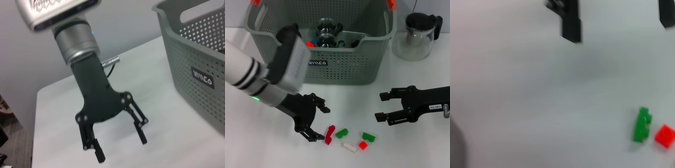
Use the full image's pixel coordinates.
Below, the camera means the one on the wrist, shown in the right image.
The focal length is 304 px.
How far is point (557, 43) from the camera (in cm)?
37.4
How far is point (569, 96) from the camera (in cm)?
32.4
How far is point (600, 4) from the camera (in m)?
0.415
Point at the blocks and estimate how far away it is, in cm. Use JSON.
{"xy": [641, 124], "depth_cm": 28.4}
